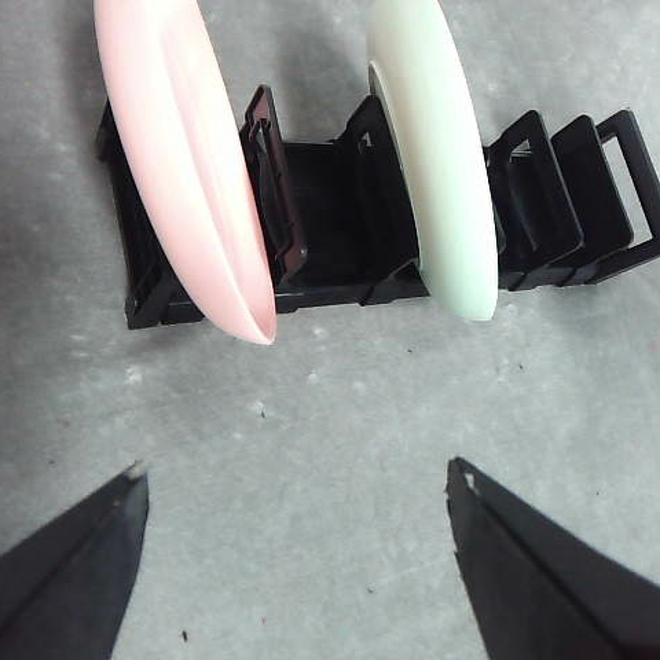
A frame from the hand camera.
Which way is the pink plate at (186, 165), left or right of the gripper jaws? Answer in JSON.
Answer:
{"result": "left"}
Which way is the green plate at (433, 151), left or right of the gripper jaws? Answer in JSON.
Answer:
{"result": "right"}
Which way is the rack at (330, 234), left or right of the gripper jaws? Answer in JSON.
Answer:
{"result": "right"}
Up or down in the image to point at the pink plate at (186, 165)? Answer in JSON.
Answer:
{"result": "up"}
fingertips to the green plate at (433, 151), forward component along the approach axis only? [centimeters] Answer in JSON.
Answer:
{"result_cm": 19.4}
